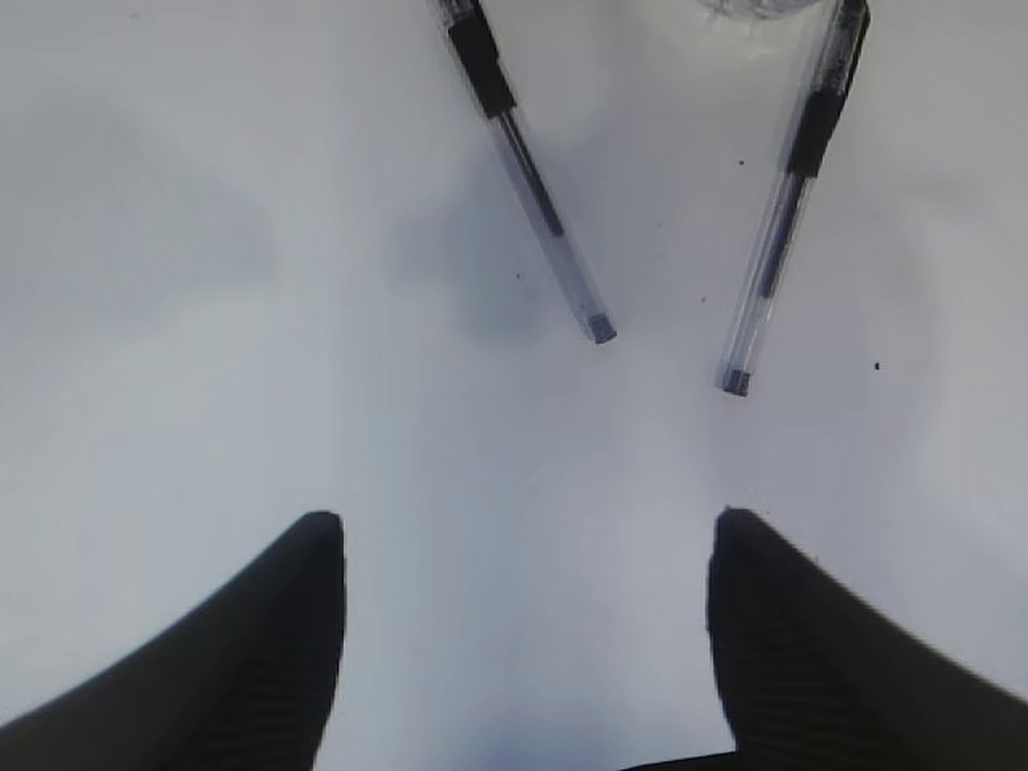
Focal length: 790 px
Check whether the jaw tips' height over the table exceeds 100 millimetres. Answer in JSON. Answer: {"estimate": true}
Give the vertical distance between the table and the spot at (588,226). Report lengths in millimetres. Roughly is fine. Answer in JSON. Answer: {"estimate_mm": 0}
